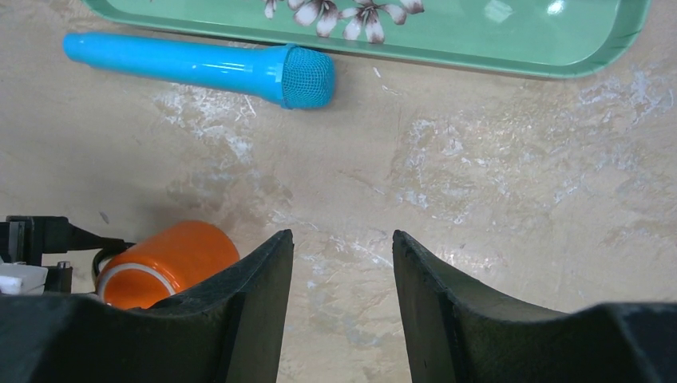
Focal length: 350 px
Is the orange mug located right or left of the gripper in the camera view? Left.
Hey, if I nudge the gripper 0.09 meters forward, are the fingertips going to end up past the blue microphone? No.
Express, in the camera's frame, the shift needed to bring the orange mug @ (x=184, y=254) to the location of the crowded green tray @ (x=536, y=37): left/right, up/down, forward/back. Right: 0.275 meters, then up: 0.168 meters, then back: 0.018 meters.
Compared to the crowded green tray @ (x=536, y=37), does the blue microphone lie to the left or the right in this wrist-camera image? Left.
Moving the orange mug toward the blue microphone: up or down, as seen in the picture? Up.
